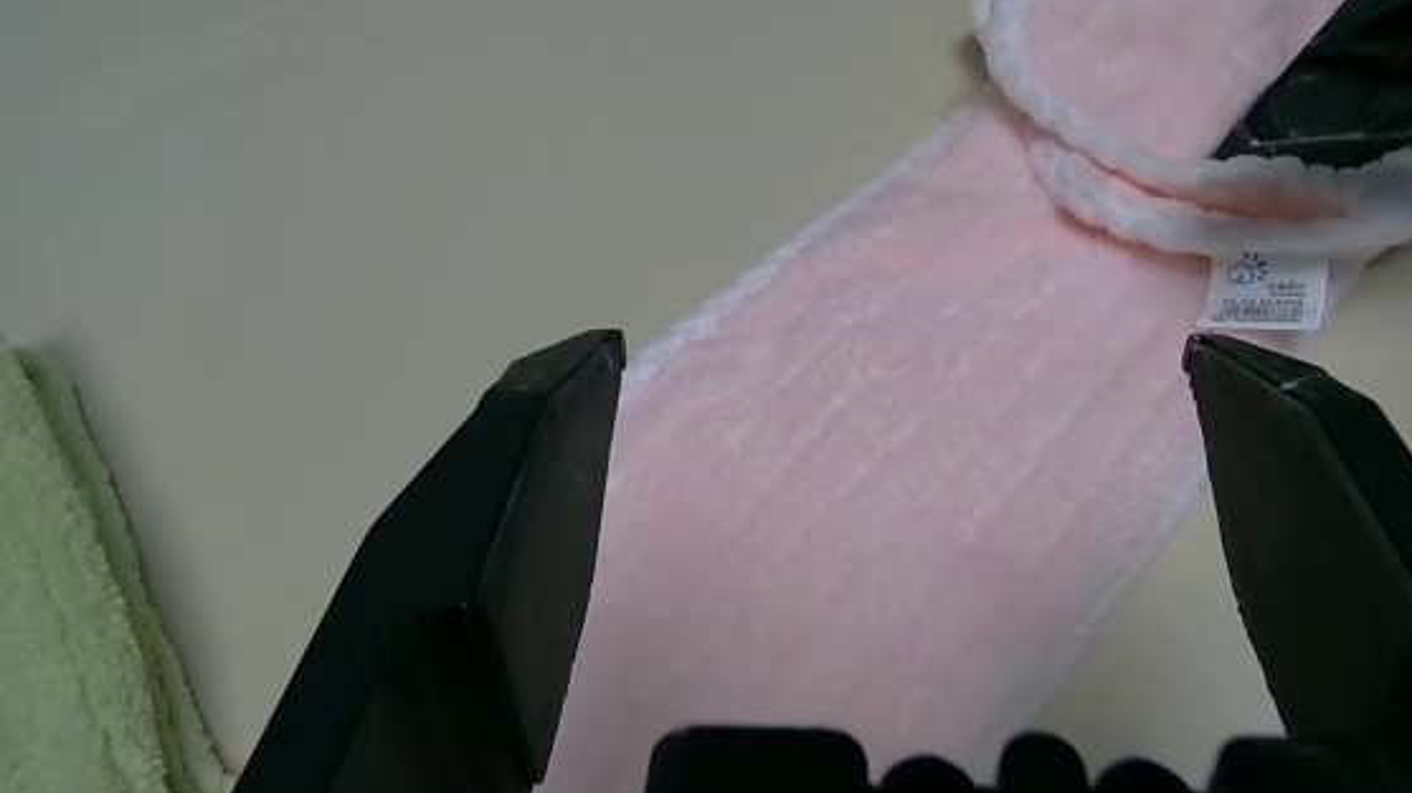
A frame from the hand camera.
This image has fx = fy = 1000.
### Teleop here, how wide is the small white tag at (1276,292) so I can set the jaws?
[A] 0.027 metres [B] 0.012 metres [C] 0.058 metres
A

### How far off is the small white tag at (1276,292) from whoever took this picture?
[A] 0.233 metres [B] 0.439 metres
A

